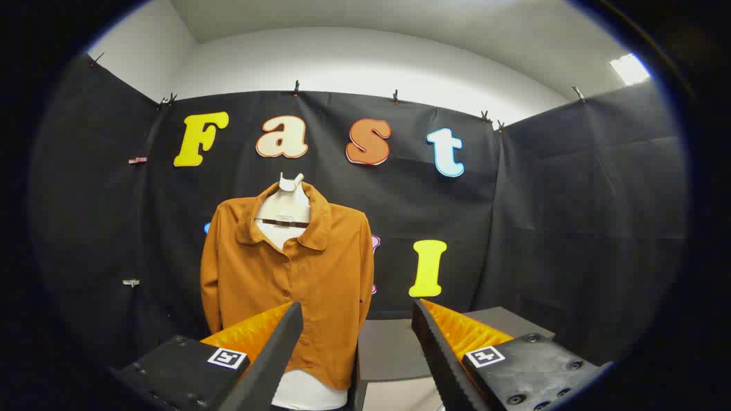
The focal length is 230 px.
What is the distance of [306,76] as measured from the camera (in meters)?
1.04

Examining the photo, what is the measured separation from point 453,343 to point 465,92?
1.54 metres

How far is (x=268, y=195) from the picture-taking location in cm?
53.0

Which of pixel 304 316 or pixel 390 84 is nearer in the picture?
pixel 304 316

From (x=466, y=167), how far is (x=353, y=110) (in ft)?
2.08

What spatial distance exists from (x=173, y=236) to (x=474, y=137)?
63.27 inches

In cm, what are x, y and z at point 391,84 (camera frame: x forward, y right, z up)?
(110.3, 15.2, 77.7)

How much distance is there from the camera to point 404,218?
0.98 m

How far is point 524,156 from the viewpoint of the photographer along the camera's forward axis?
946 mm

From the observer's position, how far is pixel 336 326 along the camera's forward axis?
471 millimetres

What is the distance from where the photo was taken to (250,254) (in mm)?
481

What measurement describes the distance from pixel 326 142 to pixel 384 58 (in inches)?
32.09

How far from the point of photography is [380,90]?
1082 millimetres

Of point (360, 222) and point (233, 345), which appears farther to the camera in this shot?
point (360, 222)

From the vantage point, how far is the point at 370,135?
0.99m

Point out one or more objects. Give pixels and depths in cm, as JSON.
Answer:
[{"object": "mannequin", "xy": [288, 233], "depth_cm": 50.7}, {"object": "orange shirt", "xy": [288, 283], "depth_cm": 48.1}]

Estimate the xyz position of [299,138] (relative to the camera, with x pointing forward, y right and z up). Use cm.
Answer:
(94.2, -29.1, 34.5)
